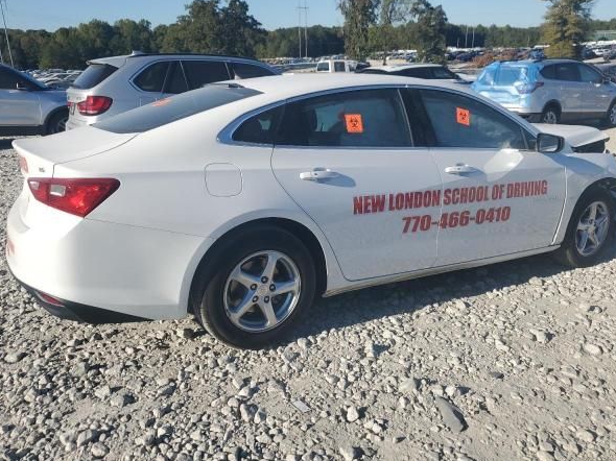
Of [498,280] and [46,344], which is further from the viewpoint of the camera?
[498,280]

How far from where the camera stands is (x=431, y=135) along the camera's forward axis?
12.8 ft

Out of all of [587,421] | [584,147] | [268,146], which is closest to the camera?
[587,421]

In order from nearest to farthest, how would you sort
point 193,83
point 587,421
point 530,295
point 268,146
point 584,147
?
point 587,421, point 268,146, point 530,295, point 584,147, point 193,83

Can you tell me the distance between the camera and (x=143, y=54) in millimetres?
9101

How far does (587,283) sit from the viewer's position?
14.7ft

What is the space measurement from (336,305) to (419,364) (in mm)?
924

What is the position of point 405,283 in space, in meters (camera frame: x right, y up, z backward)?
(0.75, -0.40, -4.46)

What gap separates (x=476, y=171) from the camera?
398 cm

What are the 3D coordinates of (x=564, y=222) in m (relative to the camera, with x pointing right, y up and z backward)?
(1.99, 0.06, -4.52)

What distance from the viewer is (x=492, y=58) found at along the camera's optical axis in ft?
179

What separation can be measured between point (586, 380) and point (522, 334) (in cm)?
55

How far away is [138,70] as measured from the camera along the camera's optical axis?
349 inches

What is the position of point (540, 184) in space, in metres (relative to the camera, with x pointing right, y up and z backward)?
(1.71, 0.34, -4.29)

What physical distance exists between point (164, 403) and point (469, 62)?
228 feet

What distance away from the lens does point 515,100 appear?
12.9 metres

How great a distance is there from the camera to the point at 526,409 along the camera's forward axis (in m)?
2.91

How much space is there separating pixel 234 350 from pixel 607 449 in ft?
6.46

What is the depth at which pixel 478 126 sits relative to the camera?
13.6 ft

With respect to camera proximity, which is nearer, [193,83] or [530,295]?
[530,295]

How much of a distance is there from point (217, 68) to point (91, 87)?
6.48 feet

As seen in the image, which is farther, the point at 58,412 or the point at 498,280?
the point at 498,280

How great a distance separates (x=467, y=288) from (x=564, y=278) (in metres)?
0.83
